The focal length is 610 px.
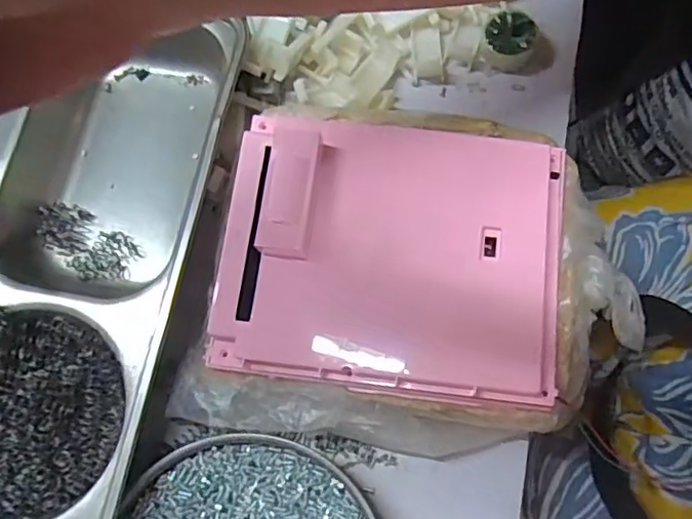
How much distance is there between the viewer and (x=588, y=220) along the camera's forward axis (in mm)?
305

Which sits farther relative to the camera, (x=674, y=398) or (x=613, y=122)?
(x=613, y=122)

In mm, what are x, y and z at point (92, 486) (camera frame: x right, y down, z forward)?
(-114, 103, 284)

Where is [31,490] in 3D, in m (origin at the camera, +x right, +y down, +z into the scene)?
(-0.140, 0.103, 0.283)

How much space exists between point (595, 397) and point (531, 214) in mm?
169

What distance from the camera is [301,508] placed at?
29.9 cm

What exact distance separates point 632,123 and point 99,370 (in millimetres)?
853

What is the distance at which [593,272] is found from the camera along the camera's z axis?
0.299 meters

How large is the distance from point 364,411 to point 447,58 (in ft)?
0.715

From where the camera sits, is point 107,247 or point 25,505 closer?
point 25,505

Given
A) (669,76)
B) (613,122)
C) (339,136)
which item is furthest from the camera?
(613,122)

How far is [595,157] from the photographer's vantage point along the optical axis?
1.031 metres

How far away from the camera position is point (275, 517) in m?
0.300

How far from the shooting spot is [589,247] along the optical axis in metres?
0.304

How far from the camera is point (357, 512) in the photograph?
0.291 m

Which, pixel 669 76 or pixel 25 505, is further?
pixel 669 76

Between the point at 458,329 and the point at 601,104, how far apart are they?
0.854m

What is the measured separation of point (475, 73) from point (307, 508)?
0.265 meters

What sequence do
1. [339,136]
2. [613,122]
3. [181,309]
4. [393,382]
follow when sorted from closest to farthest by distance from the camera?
1. [393,382]
2. [339,136]
3. [181,309]
4. [613,122]

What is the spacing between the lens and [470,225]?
0.282 m

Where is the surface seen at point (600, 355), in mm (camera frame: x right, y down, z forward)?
(165, 62, 384)

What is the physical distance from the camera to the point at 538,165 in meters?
0.298

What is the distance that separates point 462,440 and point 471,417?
0.017 meters
